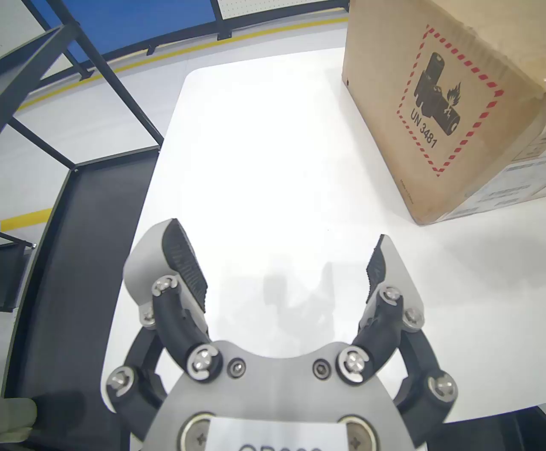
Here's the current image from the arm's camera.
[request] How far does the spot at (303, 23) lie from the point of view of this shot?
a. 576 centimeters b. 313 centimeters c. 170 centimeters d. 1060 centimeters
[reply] c
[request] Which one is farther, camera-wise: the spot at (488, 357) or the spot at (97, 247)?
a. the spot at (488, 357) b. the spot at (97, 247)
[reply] b
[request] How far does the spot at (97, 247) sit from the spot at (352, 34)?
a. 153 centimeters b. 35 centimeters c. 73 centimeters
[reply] c
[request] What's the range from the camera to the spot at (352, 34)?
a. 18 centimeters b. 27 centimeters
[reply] b
